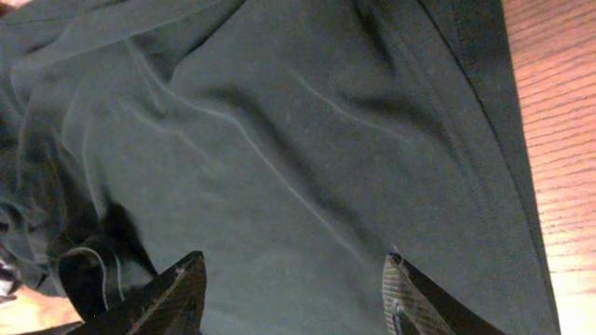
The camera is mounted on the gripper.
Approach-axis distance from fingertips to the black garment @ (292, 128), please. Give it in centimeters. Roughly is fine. 12
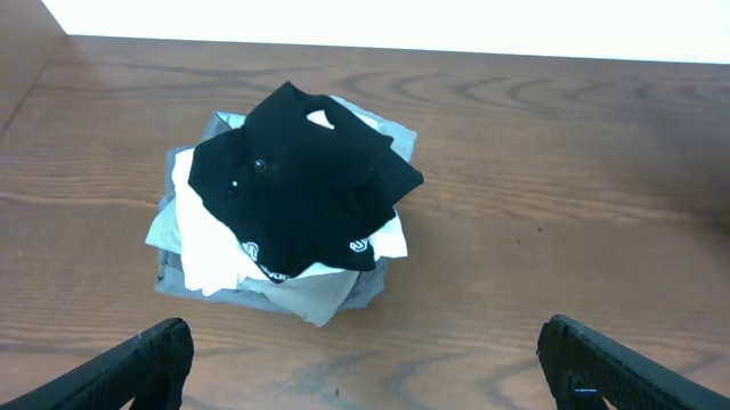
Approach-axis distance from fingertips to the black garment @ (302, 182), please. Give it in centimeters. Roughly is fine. 27
